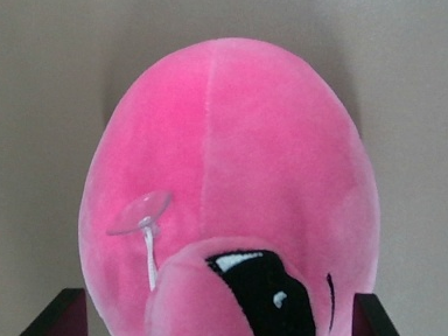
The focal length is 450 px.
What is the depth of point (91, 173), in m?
0.189
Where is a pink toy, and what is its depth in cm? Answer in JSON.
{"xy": [230, 180], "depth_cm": 16.1}
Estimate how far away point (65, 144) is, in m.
0.296
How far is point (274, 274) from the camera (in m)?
0.134
